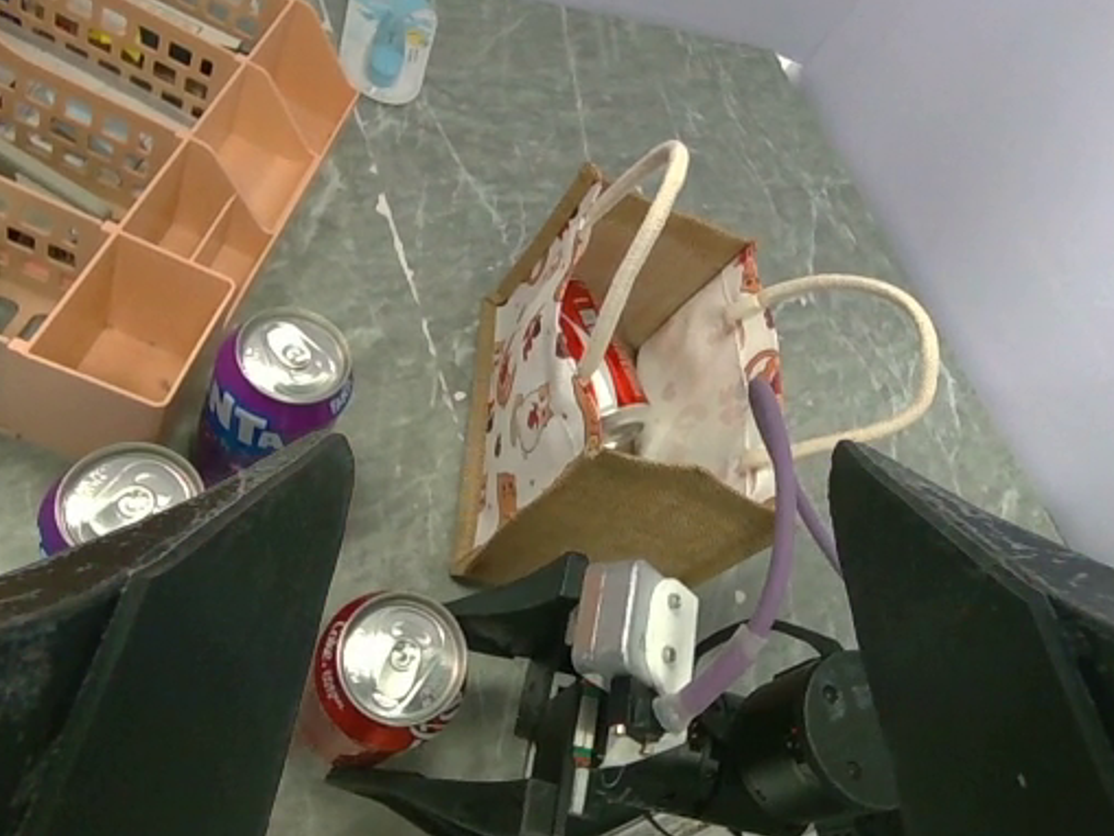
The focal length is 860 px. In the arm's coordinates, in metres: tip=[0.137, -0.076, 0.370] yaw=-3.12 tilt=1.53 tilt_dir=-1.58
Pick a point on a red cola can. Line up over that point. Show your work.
Red cola can: pixel (388, 679)
Going straight down, the gripper lands at: (229, 788)
Error right in the image: about 0.036 m
Error up in the image: about 0.027 m
Image right, in the arm's axes = (cos(yaw), sin(yaw)) = (cos(-3.12), sin(-3.12)) = (-1.000, -0.022)
Image up, in the arm's axes = (-sin(yaw), cos(yaw)) = (0.022, -1.000)
Move = error right * image right + error up * image up = 0.036 * (-1.000, -0.022) + 0.027 * (0.022, -1.000) = (-0.035, -0.028) m
Target = tip + move = (0.137, -0.076) + (-0.035, -0.028) = (0.102, -0.104) m
Length of the move = sqrt((-0.035)^2 + (-0.028)^2) = 0.045 m
Lined up to begin with (within 0.02 m)? 0.045 >= 0.02, so no
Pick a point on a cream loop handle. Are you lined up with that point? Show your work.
Cream loop handle: pixel (670, 156)
Going straight down, the gripper lands at: (229, 788)
Error right in the image: about 0.098 m
Error up in the image: about 0.252 m
Image right, in the arm's axes = (cos(yaw), sin(yaw)) = (cos(-3.12), sin(-3.12)) = (-1.000, -0.022)
Image up, in the arm's axes = (-sin(yaw), cos(yaw)) = (0.022, -1.000)
Move = error right * image right + error up * image up = 0.098 * (-1.000, -0.022) + 0.252 * (0.022, -1.000) = (-0.092, -0.254) m
Target = tip + move = (0.137, -0.076) + (-0.092, -0.254) = (0.045, -0.330) m
Length of the move = sqrt((-0.092)^2 + (-0.254)^2) = 0.270 m
Lined up (within 0.02 m)? 0.270 >= 0.02, so no
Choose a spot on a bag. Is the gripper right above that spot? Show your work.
Bag: pixel (548, 493)
Going straight down, the gripper lands at: (229, 788)
Error right in the image: about 0.103 m
Error up in the image: about 0.130 m
Image right, in the arm's axes = (cos(yaw), sin(yaw)) = (cos(-3.12), sin(-3.12)) = (-1.000, -0.022)
Image up, in the arm's axes = (-sin(yaw), cos(yaw)) = (0.022, -1.000)
Move = error right * image right + error up * image up = 0.103 * (-1.000, -0.022) + 0.130 * (0.022, -1.000) = (-0.100, -0.132) m
Target = tip + move = (0.137, -0.076) + (-0.100, -0.132) = (0.037, -0.208) m
Length of the move = sqrt((-0.100)^2 + (-0.132)^2) = 0.166 m
Lined up (within 0.02 m)? 0.166 >= 0.02, so no
